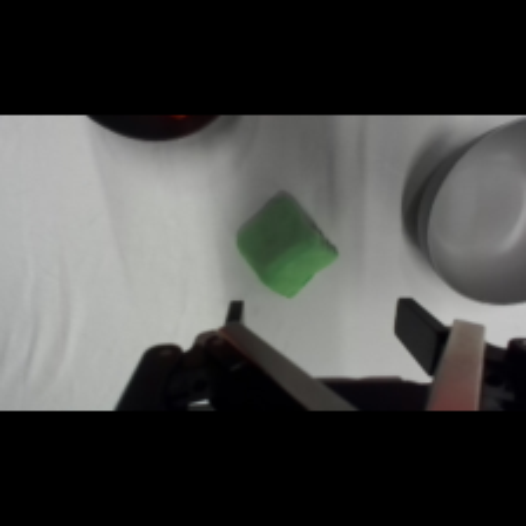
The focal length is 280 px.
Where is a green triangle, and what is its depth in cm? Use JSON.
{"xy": [285, 245], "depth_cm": 29.2}
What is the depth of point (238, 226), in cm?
32.4
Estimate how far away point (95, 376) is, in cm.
38.6
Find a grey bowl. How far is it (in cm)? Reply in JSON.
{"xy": [475, 212], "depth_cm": 31.5}
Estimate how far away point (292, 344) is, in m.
0.371
